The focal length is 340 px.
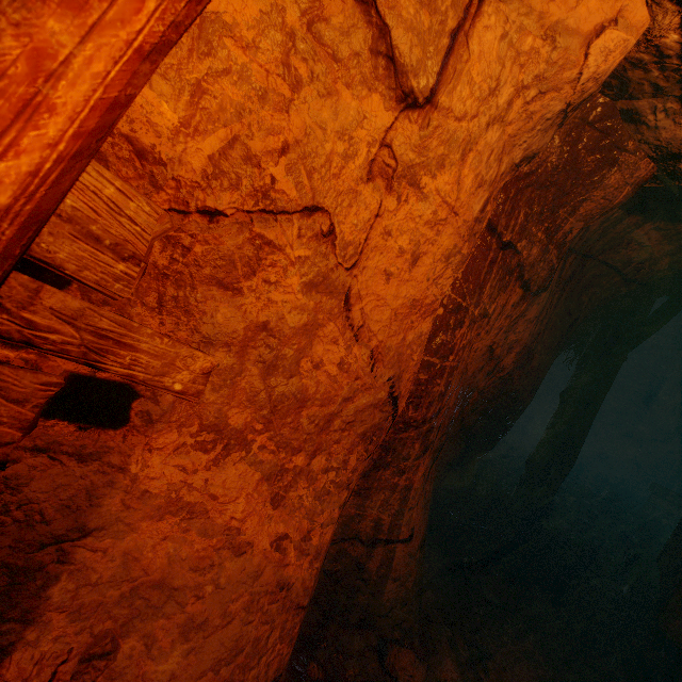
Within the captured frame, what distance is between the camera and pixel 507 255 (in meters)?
2.65

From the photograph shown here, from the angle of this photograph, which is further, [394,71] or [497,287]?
[497,287]

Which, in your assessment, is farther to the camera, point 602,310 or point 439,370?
point 602,310

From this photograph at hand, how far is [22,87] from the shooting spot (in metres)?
0.45

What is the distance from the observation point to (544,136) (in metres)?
2.25

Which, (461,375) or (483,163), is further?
(461,375)

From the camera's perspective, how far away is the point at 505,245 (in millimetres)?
2602

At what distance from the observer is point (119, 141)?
1141mm

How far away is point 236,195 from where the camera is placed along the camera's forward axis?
1.35 metres

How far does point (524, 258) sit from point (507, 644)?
3693 millimetres

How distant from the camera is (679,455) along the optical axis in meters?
7.99

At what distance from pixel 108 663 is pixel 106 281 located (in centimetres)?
183

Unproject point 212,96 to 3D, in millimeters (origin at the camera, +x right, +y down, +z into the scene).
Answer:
(-450, -858, 1196)

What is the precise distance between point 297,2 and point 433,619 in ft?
14.4

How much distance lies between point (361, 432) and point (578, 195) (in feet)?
8.09

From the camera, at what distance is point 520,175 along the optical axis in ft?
7.99

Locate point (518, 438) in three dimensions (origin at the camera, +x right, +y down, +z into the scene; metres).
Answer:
(5.17, 2.84, 9.95)

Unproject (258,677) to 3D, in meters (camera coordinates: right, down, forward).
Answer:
(-0.44, 1.81, 1.83)

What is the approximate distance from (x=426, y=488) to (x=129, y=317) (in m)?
2.98

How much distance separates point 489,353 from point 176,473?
2.87 meters

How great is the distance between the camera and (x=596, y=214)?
109 inches

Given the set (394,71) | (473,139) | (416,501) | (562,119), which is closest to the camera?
(394,71)

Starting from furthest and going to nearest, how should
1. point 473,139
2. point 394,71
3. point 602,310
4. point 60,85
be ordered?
point 602,310, point 473,139, point 394,71, point 60,85
